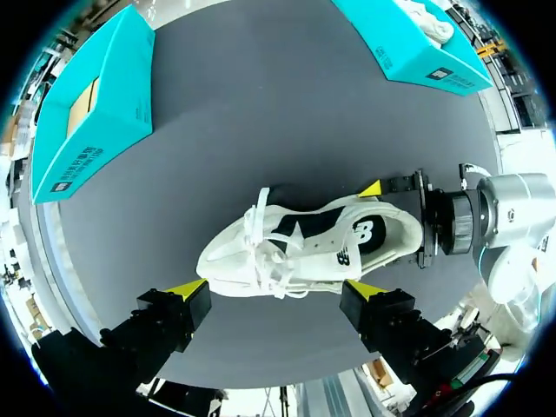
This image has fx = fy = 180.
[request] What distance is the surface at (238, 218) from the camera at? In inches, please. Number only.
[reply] 10.4
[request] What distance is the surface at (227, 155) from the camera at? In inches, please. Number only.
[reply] 9.8
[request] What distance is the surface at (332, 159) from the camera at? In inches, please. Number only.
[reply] 10.0
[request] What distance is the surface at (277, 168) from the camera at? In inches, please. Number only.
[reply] 10.0
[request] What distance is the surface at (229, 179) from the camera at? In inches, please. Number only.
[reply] 10.0
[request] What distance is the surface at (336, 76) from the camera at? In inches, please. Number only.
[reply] 9.1
